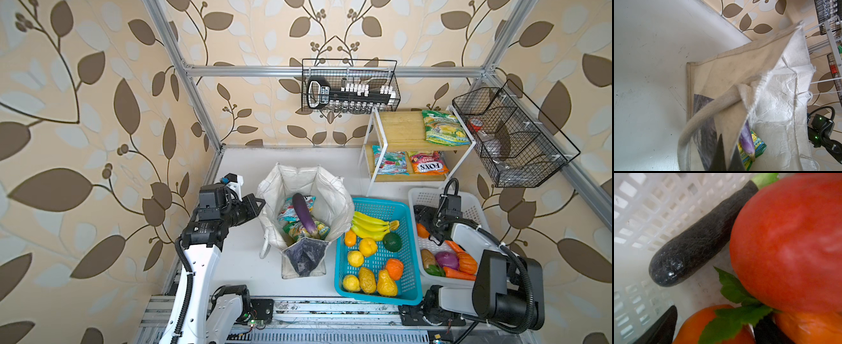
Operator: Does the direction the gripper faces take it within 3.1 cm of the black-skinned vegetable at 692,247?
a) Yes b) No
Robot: b
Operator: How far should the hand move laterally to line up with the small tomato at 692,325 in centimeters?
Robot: 1.6 cm left
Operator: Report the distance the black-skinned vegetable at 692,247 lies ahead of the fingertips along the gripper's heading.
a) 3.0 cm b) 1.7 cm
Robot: b
